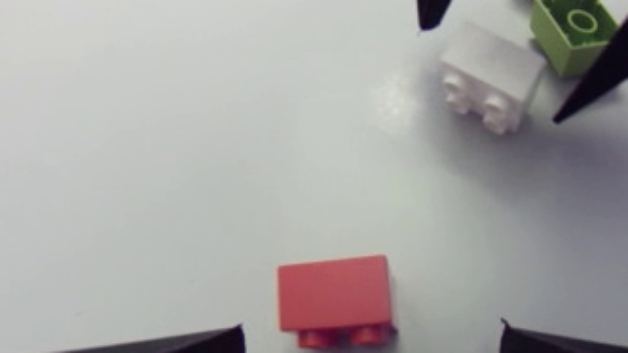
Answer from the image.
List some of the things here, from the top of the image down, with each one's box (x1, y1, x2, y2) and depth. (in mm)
1. white toy brick: [440, 23, 546, 135]; 132 mm
2. red toy brick: [277, 256, 395, 349]; 117 mm

